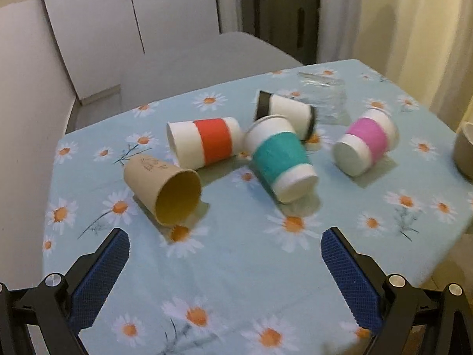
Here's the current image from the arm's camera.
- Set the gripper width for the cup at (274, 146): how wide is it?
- My estimate is 62 millimetres.
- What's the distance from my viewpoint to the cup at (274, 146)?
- I'd estimate 275 millimetres.
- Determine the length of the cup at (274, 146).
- around 107 millimetres
